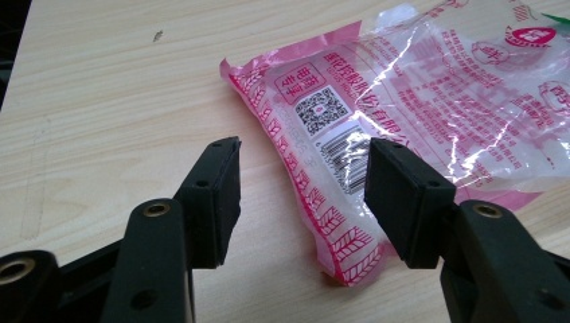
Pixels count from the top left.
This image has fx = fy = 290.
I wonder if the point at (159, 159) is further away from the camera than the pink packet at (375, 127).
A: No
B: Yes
B
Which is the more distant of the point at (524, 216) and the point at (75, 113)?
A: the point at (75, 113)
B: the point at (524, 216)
A
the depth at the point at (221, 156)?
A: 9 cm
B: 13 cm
A
